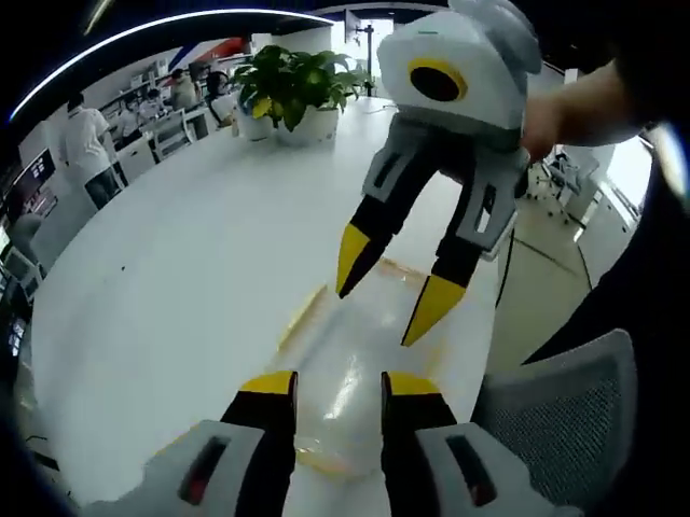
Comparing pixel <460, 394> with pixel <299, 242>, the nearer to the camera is pixel <460, 394>.
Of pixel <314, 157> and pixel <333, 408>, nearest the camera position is pixel <333, 408>.
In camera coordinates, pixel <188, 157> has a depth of 652mm.
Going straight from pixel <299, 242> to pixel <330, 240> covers 46mm.
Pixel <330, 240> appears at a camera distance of 332mm.
